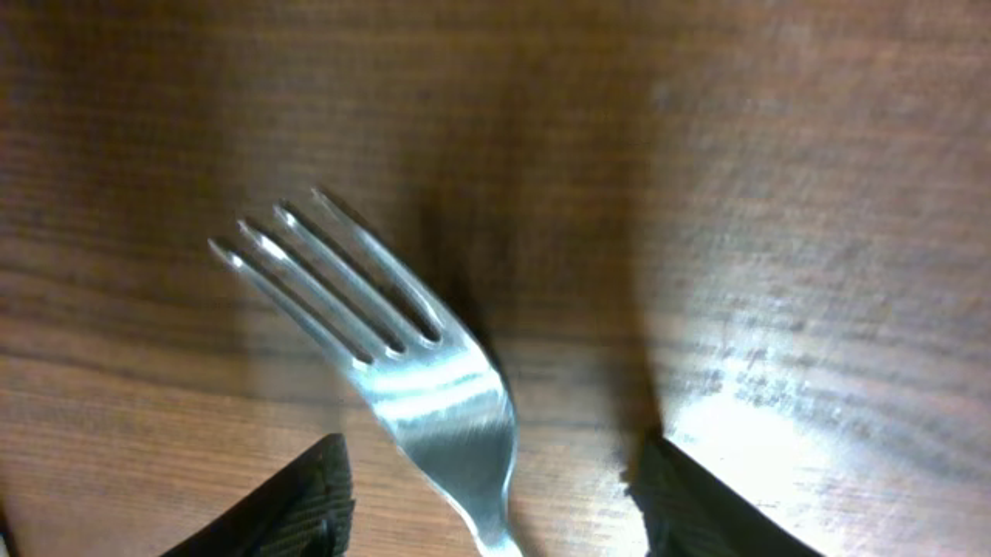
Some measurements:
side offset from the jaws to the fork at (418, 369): left by 0.5 inches
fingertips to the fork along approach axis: 0.3 inches
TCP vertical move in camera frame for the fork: up
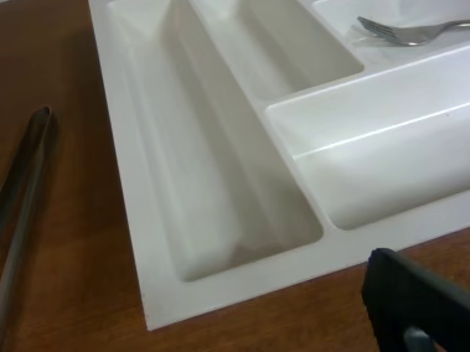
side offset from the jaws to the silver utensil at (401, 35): right by 7.7 inches
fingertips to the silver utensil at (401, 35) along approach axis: 11.2 inches
